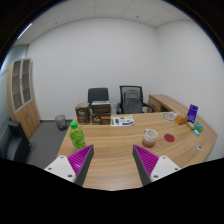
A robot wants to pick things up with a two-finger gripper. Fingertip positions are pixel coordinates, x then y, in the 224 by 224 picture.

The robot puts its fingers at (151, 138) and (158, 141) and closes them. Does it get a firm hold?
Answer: Yes

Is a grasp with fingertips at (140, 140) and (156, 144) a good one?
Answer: No

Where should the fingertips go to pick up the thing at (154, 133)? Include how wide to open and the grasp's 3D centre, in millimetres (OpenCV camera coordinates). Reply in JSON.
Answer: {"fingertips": [[143, 135], [157, 139]], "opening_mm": 90, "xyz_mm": [216, 149, 452]}

